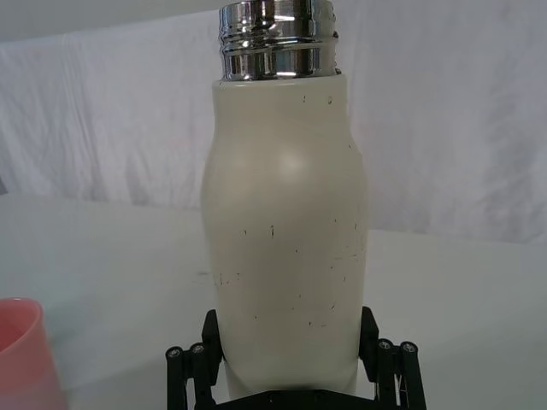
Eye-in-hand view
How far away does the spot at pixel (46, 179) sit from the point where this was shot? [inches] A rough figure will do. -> around 31in
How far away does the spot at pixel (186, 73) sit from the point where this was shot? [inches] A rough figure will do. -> around 22in
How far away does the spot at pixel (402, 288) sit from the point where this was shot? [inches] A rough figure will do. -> around 14in
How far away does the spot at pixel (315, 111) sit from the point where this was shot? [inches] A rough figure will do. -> around 4in
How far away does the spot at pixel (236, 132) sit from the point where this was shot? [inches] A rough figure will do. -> around 4in
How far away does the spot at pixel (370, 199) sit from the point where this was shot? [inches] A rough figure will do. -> around 21in
